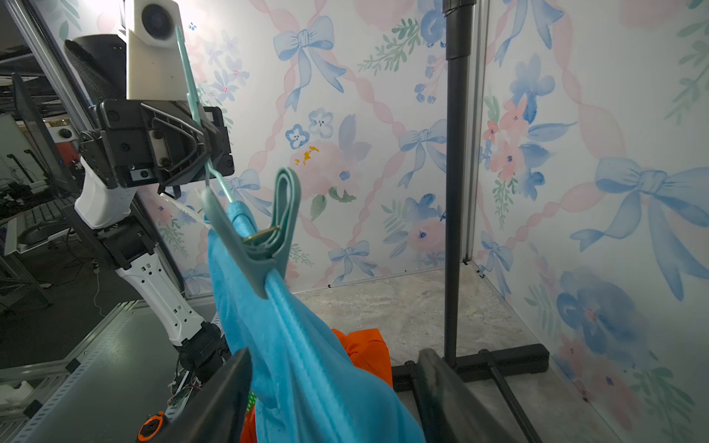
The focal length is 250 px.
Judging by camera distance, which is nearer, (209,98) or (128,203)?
(128,203)

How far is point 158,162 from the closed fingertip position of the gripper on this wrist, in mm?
216

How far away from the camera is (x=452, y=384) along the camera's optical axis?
71 millimetres

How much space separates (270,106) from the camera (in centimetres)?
64.3

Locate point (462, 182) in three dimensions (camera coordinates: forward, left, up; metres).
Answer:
(0.344, -0.171, 0.051)

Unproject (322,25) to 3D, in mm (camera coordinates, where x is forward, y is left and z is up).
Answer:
(573, 38, 424)

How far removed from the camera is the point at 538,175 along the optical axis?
1.641ft

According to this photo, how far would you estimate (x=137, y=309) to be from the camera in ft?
3.004

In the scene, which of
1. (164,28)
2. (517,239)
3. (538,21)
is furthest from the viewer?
(517,239)

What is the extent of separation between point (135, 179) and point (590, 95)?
0.603 m

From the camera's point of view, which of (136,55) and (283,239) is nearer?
(283,239)

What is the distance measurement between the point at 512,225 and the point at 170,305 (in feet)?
2.627

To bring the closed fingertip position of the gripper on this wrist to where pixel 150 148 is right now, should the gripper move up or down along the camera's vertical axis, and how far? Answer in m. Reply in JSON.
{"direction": "up", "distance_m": 0.109}

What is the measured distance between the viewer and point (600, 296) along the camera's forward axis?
408mm

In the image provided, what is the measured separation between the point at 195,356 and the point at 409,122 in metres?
0.758

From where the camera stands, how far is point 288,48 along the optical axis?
588 mm

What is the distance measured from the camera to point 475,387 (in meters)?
0.490

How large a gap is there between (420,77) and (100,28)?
778mm

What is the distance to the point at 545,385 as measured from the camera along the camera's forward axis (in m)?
0.470

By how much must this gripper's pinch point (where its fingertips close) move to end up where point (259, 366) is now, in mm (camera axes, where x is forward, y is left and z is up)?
(14, 36, -9)

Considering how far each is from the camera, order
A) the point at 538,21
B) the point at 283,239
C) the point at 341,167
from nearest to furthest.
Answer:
1. the point at 283,239
2. the point at 538,21
3. the point at 341,167

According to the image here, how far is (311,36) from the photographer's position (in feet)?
1.904

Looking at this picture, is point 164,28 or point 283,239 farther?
point 164,28

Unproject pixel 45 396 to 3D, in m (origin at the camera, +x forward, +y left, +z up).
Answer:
(0.662, 0.786, -0.438)

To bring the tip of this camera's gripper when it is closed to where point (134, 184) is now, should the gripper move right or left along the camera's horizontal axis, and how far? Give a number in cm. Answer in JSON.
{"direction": "left", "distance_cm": 18.3}

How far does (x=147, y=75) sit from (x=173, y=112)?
0.056 meters

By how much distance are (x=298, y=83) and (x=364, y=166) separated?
26.9 centimetres
